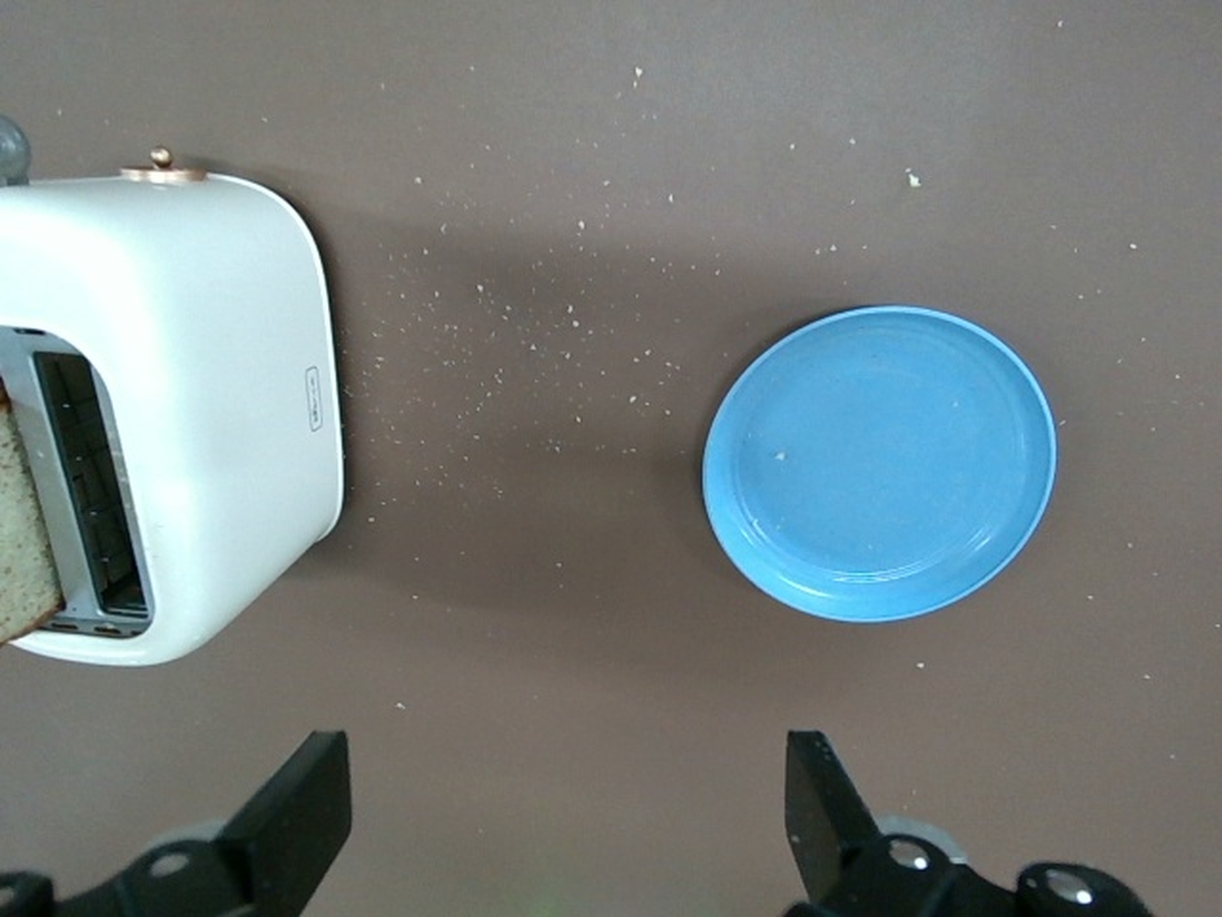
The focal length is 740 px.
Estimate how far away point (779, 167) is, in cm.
39.2
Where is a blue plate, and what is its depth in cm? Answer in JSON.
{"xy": [881, 453], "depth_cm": 44.0}
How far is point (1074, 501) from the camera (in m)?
0.45
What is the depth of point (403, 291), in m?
0.44
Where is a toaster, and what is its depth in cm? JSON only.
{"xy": [167, 352], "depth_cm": 30.5}
